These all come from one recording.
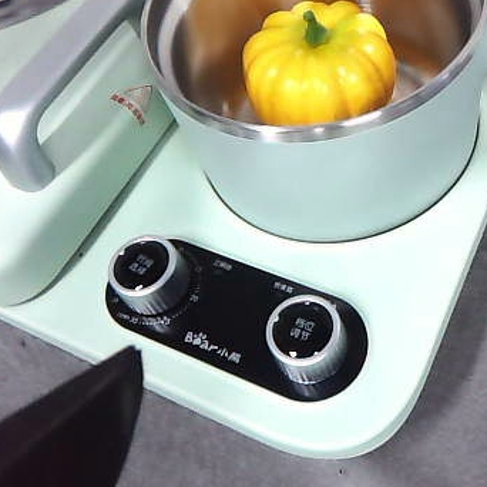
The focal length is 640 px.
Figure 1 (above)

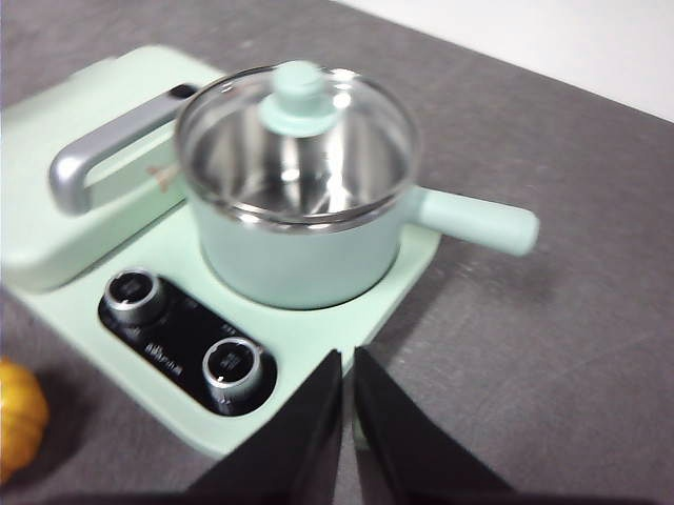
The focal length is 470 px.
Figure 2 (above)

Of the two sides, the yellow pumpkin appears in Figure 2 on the left.
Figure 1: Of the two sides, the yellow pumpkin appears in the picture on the right.
